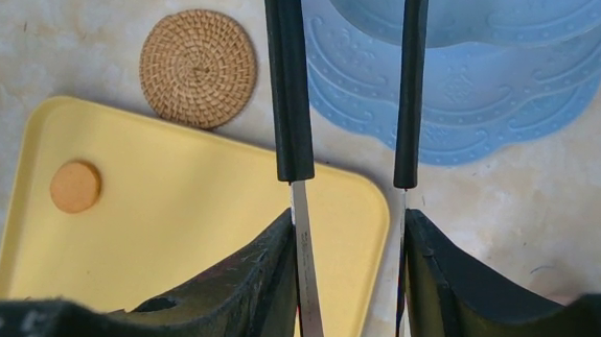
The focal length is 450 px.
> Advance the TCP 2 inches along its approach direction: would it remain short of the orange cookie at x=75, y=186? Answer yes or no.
Yes
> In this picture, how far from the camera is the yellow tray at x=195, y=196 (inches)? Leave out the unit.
14.3
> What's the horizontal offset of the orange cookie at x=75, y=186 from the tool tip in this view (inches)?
9.2 left
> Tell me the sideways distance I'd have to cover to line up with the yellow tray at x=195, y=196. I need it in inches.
5.3 left
